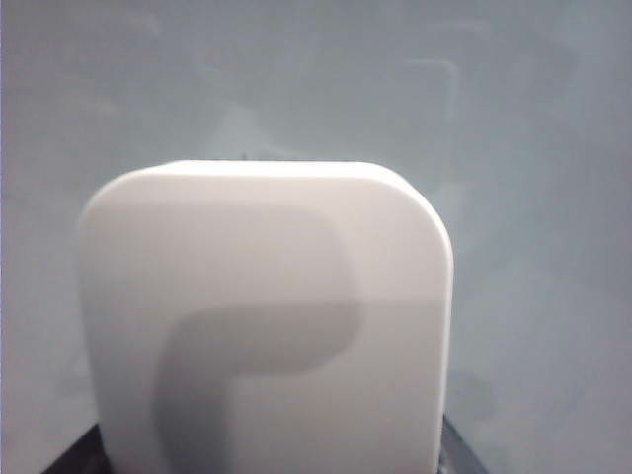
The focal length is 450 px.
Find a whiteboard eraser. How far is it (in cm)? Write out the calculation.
Pixel: (267, 296)
Edge pixels: (83, 317), (449, 317)
Apparent size = 449 − 83 = 366 px
Physical size ≈ 6.3 cm
Depth = focal length × physical size / apparent size = 450 × 6.3 / 366 = 7.7 cm
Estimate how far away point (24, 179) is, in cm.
35.1
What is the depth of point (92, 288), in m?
0.075
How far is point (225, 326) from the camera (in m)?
0.079
